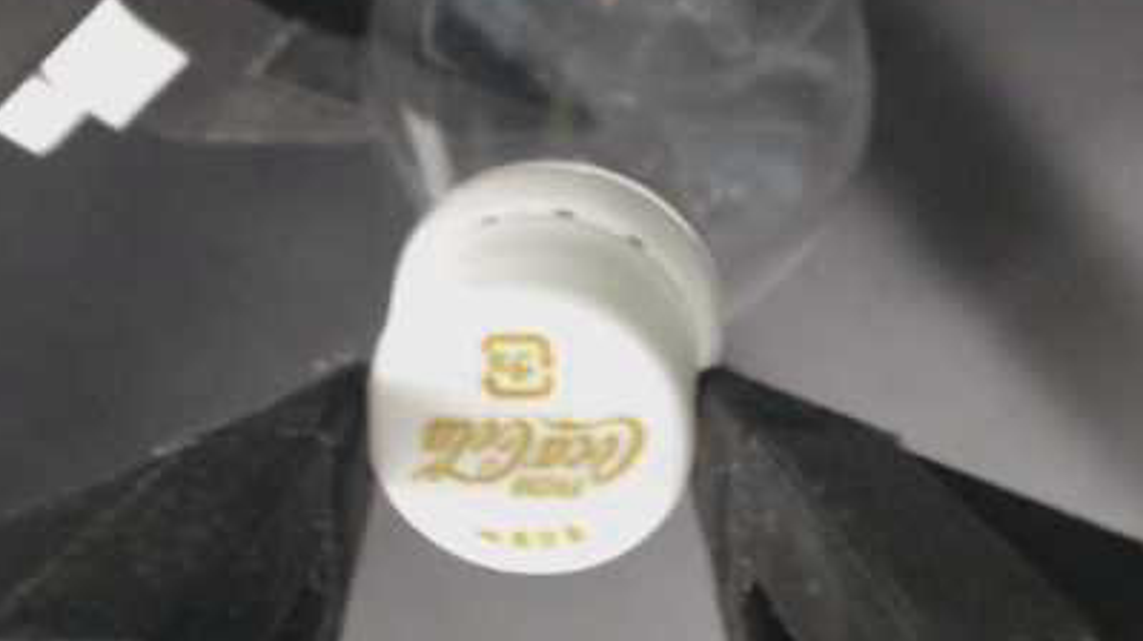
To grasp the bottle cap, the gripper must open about 0.026 m.
